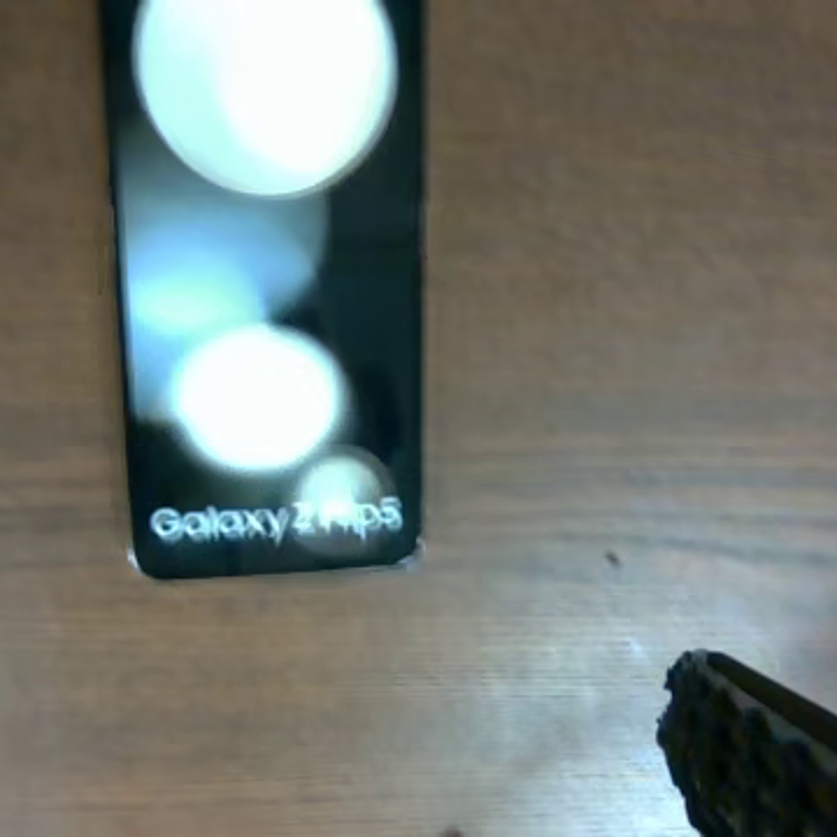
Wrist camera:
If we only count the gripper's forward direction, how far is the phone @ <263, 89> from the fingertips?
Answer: 11.2 centimetres.
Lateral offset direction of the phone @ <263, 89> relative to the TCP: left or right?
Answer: Left.
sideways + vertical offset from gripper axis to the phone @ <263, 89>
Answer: Left: 1.5 centimetres; up: 6.5 centimetres.
